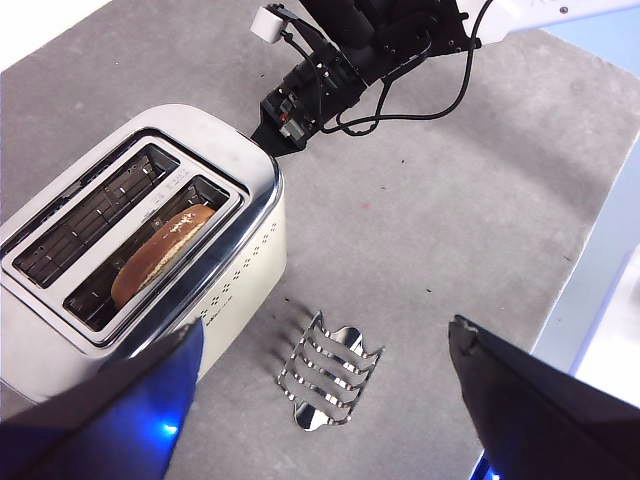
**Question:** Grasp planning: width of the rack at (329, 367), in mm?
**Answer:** I'd say 86 millimetres.

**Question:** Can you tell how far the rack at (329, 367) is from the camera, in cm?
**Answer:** Estimated at 48.6 centimetres.

